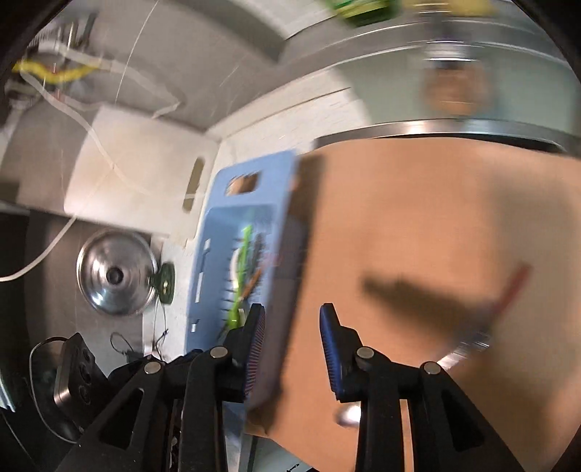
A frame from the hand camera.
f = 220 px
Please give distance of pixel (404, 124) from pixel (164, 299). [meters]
0.714 meters
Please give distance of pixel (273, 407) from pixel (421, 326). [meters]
0.228 meters
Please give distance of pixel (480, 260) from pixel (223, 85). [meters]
0.476 meters
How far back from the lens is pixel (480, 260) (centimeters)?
13.7 centimeters
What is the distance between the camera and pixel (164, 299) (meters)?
0.592 meters
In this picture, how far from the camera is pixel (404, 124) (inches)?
8.8 inches
